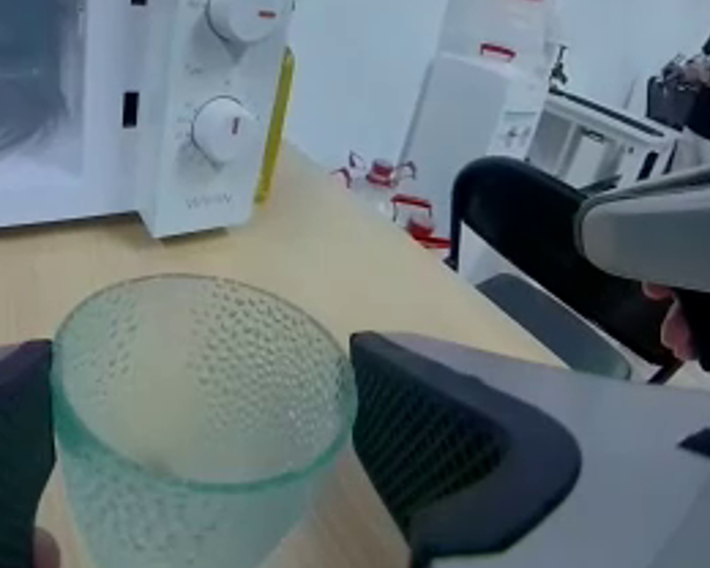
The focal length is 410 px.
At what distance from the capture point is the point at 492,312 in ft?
1.14

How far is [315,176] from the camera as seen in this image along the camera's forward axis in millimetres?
444

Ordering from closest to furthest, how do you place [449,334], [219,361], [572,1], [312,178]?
[219,361], [449,334], [312,178], [572,1]

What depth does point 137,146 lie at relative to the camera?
0.23 m

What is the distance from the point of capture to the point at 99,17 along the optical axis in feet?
0.52

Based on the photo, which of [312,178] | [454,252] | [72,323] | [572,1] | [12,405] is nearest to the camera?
[12,405]

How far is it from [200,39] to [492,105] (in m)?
1.18

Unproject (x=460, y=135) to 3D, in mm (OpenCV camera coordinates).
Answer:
(347, -442, 1294)

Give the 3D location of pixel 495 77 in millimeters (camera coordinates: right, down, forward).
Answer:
(442, -560, 1150)

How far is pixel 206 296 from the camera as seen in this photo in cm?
11.0

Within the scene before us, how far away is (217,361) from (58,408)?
0.05 m

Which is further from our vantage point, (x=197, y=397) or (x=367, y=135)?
(x=367, y=135)

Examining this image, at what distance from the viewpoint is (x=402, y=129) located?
4.471ft

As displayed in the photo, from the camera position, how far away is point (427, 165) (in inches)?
55.39

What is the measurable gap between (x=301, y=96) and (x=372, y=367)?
1046mm

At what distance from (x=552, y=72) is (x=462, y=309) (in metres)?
1.89

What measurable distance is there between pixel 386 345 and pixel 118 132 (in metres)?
0.21

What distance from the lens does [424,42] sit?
3.903 ft

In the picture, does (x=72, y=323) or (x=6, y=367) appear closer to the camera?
(x=6, y=367)

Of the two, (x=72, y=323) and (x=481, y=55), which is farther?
(x=481, y=55)

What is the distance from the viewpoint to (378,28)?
1.04 m

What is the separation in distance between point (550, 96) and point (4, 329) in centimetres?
200.8

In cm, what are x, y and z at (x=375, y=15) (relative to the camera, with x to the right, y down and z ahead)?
(10.2, -71.3, 100.5)
